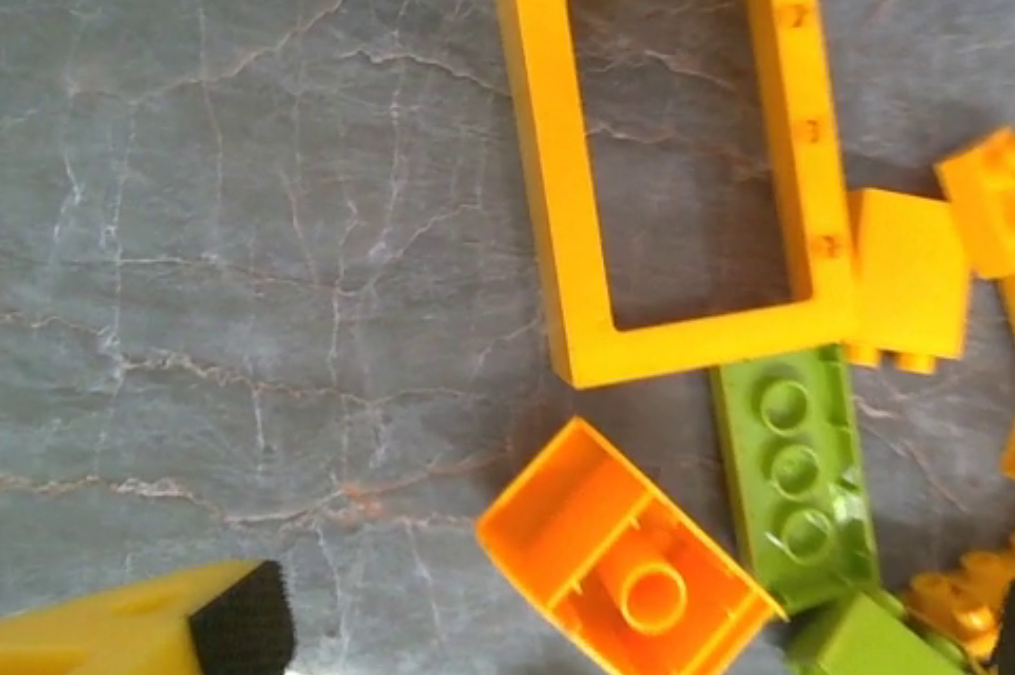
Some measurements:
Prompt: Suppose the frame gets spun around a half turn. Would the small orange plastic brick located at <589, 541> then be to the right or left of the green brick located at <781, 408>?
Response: right

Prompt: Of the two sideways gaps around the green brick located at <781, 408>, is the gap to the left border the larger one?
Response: yes

